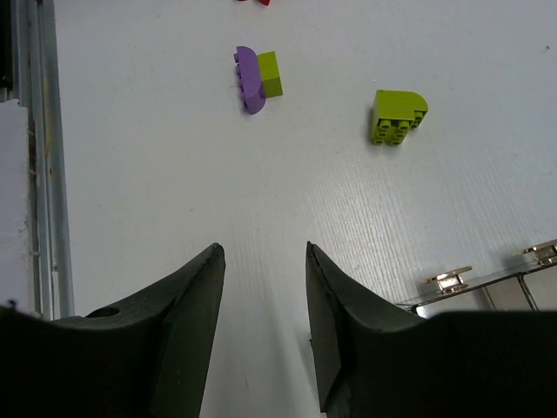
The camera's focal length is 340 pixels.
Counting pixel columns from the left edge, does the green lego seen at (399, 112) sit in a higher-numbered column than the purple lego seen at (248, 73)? Yes.
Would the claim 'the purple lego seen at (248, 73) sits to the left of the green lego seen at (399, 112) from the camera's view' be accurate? Yes.
